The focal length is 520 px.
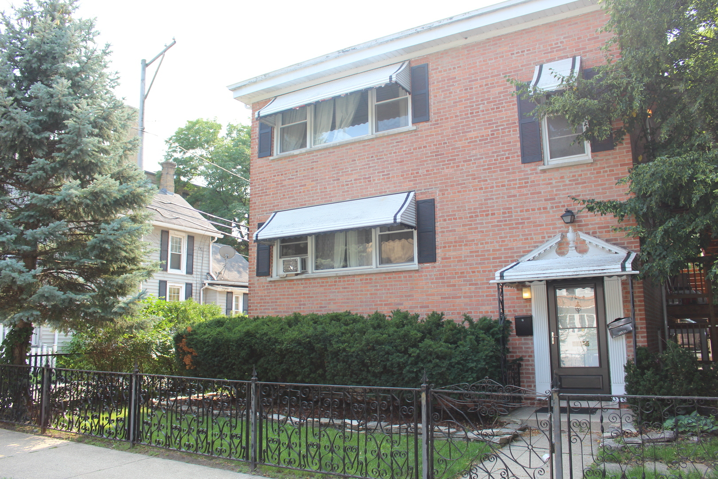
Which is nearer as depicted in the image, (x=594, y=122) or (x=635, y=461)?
(x=635, y=461)

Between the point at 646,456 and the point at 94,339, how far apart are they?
10452 millimetres

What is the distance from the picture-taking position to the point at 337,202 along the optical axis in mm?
11773

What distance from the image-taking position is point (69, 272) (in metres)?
9.88

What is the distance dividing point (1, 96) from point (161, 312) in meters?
6.45

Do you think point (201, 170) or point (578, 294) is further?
point (201, 170)

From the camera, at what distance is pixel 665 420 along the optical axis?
21.4 ft

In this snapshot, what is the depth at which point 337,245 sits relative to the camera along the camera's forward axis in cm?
1187

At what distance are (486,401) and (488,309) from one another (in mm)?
2892

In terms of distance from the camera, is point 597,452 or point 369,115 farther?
point 369,115

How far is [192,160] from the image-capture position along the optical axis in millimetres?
36938

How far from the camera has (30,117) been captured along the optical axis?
9328 millimetres

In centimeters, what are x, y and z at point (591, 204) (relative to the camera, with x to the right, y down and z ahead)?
(377, -57, 845)

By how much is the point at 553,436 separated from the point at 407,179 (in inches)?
261

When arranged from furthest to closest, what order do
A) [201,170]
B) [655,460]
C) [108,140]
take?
[201,170] → [108,140] → [655,460]

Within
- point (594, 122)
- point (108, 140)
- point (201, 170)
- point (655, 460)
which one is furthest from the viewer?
point (201, 170)

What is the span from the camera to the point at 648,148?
8.91 meters

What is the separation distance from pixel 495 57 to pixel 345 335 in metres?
6.30

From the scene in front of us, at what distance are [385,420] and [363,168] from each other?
5612 mm

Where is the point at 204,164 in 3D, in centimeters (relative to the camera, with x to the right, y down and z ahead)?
(-1082, -523, 3641)

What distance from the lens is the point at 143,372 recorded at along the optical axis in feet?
38.1

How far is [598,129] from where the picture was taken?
8.38 metres

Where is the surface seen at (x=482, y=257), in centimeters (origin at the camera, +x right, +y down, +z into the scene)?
(238, 34, 1000)
